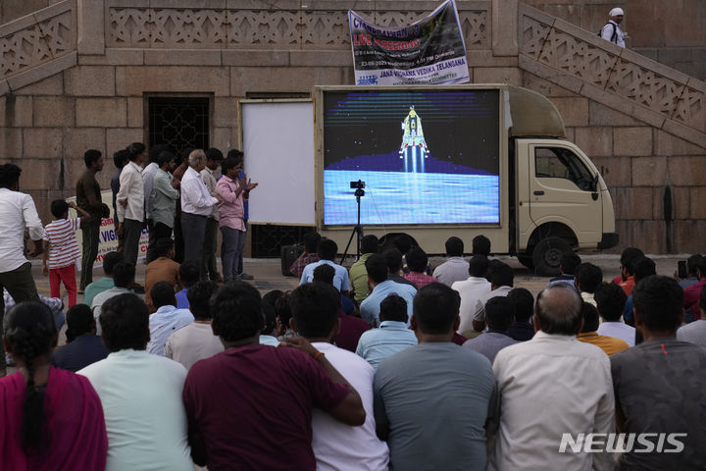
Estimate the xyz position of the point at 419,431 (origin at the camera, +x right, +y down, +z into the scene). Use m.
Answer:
(0.30, 0.89, 4.39)

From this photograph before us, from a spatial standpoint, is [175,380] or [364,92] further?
[364,92]

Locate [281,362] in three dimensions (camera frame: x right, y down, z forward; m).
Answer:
(-0.30, 0.54, 4.14)

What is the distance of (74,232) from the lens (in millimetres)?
11609

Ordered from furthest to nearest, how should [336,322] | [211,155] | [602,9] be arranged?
1. [602,9]
2. [211,155]
3. [336,322]

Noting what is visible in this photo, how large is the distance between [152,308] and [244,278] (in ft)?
20.5

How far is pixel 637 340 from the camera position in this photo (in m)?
5.79

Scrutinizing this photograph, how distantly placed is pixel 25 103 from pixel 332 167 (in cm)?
602

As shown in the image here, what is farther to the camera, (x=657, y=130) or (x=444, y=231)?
(x=657, y=130)

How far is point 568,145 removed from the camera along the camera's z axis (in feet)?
50.8

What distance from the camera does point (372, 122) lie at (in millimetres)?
15086

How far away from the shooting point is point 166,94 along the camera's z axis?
17.9 m

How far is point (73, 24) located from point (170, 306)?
39.1 feet

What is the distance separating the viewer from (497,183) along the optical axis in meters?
15.4

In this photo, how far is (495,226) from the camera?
15312mm

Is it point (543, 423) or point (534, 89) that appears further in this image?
point (534, 89)

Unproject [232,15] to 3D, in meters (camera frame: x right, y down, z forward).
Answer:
(-2.19, -4.01, 17.61)

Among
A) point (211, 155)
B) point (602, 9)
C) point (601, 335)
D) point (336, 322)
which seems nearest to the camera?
point (336, 322)

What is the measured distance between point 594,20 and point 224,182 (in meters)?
12.2

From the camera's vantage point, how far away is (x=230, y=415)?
13.4 ft

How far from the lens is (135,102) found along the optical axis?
1759cm

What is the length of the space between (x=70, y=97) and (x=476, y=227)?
772 centimetres

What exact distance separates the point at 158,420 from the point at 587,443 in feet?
6.40
